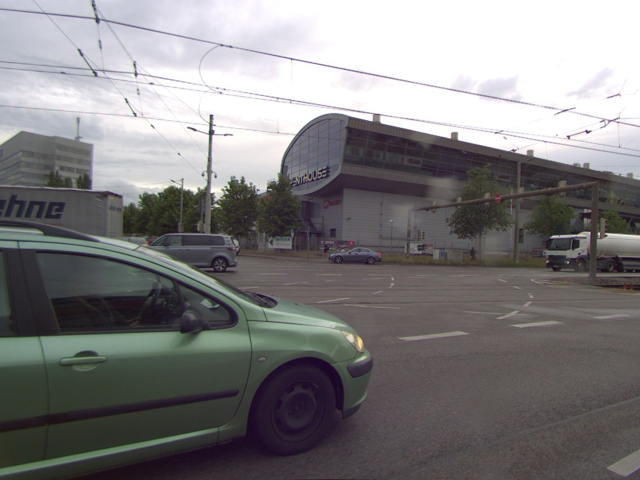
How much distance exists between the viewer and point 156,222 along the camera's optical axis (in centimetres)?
6427

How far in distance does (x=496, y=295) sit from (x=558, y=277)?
10302mm

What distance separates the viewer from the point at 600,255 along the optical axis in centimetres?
3385

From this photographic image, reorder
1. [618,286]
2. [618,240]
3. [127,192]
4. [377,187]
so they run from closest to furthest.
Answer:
1. [618,286]
2. [127,192]
3. [618,240]
4. [377,187]

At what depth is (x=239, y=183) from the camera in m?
51.4

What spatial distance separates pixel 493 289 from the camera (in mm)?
15902

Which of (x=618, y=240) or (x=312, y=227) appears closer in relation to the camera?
(x=618, y=240)

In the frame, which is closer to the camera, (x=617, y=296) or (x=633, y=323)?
(x=633, y=323)

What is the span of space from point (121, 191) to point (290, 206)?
23.5 metres

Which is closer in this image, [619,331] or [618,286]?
[619,331]

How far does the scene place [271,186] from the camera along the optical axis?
4672 centimetres

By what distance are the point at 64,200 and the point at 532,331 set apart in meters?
22.8

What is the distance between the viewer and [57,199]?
21.3 m

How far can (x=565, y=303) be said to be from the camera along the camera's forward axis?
37.9 feet

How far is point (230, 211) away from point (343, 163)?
1667 centimetres

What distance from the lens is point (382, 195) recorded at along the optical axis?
2171 inches

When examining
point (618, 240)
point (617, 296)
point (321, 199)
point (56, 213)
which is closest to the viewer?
point (617, 296)

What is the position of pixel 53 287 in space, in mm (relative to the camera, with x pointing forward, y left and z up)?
(2200, 1458, -251)

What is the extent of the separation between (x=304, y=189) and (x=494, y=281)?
130ft

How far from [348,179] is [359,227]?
6.74m

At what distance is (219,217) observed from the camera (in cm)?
5181

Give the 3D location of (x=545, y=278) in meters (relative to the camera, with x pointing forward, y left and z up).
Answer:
(21.13, -12.35, -2.03)

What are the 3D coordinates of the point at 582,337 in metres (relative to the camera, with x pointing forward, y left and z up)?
(6.78, -4.63, -1.65)
